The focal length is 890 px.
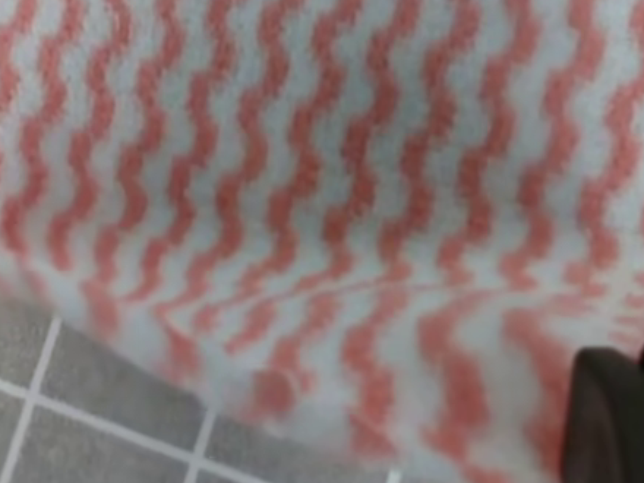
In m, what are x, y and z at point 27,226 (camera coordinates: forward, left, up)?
(0.234, 0.078, 0.004)

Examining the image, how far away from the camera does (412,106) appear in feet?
0.72

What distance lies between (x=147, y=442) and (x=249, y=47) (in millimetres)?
104

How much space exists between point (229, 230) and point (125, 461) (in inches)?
2.54

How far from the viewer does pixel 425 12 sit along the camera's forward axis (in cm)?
22.1

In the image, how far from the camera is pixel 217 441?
223 millimetres

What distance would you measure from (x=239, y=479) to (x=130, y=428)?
3.1cm

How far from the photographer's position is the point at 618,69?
21.4 cm

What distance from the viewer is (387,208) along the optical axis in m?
0.22

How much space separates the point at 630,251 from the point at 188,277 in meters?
0.10

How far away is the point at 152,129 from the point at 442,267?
0.08 m

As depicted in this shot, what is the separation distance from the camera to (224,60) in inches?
8.99

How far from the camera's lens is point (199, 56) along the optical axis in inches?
9.03

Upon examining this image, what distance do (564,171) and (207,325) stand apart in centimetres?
9.2

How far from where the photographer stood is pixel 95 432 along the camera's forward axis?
228 millimetres

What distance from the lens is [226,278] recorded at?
212mm

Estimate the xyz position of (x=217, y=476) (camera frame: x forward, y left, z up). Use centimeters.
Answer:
(22.2, 2.6, -5.8)

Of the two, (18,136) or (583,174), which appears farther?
(18,136)

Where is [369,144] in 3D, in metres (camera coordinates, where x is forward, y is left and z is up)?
(0.222, -0.012, 0.024)
